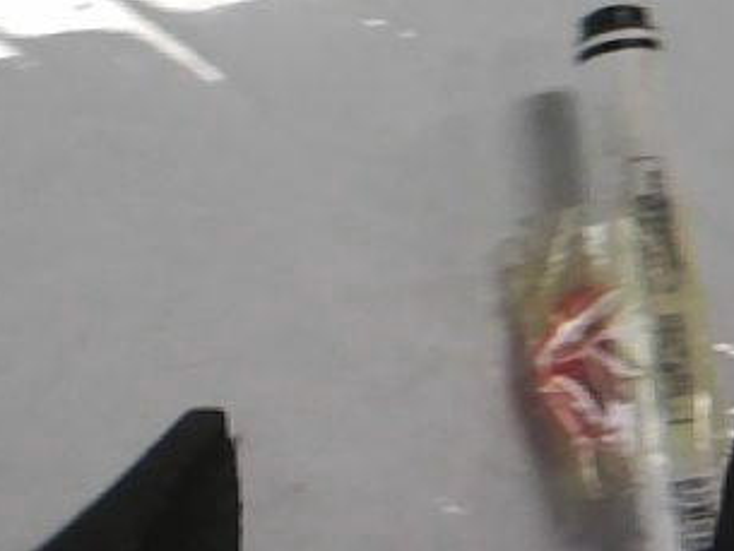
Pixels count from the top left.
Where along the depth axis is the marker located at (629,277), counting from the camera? approx. 7.3 inches
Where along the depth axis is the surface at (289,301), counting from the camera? approx. 7.6 inches
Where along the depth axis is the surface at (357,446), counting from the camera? approx. 7.5 inches
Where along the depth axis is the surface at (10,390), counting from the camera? approx. 7.0 inches
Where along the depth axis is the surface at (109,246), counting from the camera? approx. 7.3 inches
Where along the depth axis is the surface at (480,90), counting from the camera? approx. 8.3 inches
